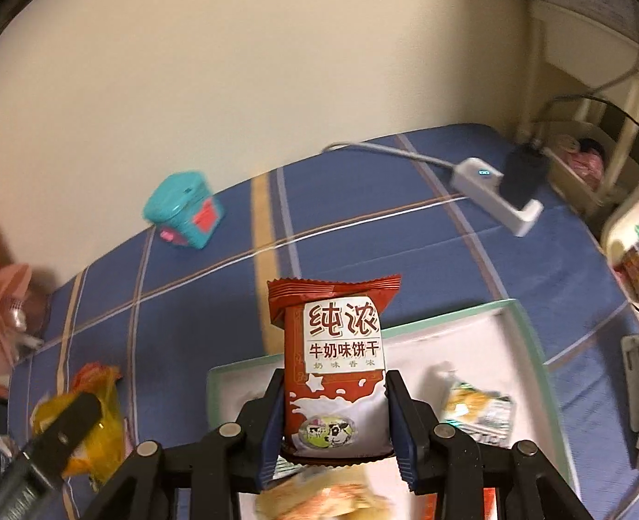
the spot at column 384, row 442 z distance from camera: 83mm.
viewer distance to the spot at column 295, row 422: 87mm.
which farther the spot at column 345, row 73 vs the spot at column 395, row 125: The spot at column 395, row 125.
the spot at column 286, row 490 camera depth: 152mm.
